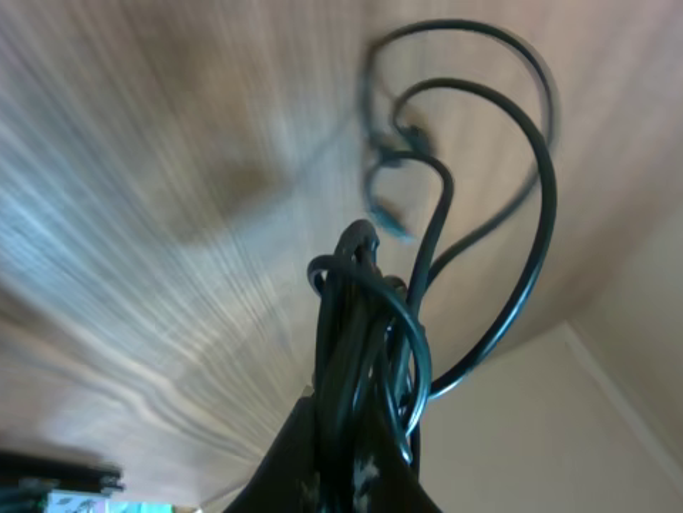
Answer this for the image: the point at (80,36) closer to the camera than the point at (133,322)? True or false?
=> true
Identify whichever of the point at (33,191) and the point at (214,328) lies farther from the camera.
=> the point at (214,328)
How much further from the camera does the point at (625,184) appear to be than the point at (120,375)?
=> 13.4 centimeters
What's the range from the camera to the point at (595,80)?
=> 29.0 centimeters
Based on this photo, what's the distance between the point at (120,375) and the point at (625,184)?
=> 48.3 centimeters
